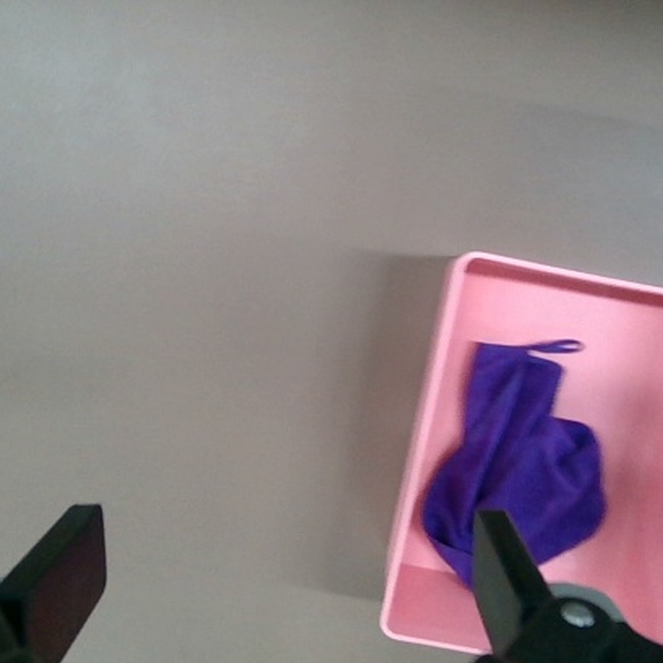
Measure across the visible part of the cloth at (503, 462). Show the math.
Physical size ≈ 14.6 cm
Endpoints: (437, 468), (601, 455)
Size in pixels = √((601 - 437)² + (468 - 455)²) = 165 px
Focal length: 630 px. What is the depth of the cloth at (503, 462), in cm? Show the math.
Depth = focal length · physical size / size in pixels = 630 · 14.6 / 165 = 55.7 cm
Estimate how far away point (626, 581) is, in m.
0.578
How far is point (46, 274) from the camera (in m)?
0.575
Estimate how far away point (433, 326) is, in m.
0.571
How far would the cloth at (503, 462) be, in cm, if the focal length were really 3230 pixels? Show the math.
Depth = focal length · physical size / size in pixels = 3230 · 14.6 / 165 = 285.8 cm
